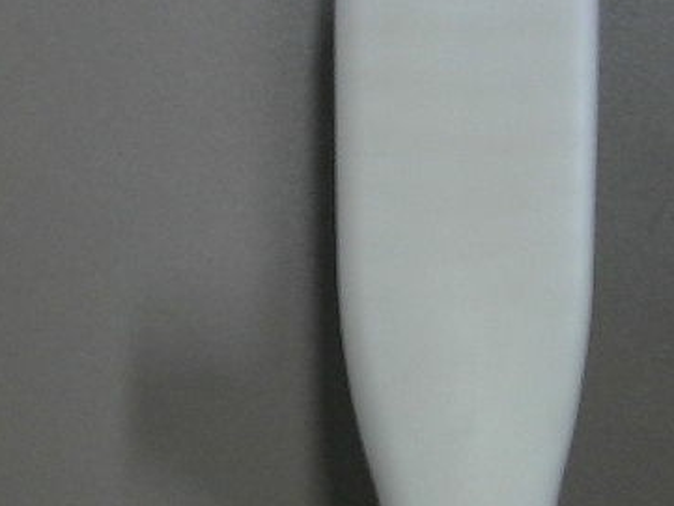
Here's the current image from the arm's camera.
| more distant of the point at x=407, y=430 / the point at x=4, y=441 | point at x=4, y=441 |
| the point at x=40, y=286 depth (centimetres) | 20 |
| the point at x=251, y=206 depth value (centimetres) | 19 |
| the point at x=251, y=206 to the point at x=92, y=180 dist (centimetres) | 4 |
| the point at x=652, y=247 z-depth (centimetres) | 19 |
